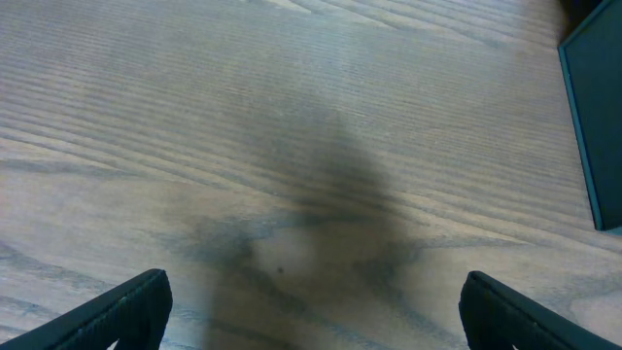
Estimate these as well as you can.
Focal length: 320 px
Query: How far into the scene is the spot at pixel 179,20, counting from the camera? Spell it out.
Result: Twenty-six centimetres
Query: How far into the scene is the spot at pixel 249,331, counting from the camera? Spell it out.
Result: Seventeen centimetres
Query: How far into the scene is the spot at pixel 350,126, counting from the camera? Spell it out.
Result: Twenty-three centimetres
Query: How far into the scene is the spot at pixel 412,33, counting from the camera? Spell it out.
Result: Twenty-eight centimetres
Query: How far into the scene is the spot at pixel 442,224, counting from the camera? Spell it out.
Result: Twenty-one centimetres
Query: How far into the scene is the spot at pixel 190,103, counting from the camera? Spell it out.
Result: Twenty-three centimetres
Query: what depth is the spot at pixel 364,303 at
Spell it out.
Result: Eighteen centimetres
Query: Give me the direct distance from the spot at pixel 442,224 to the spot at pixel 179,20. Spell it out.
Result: Twenty-six centimetres
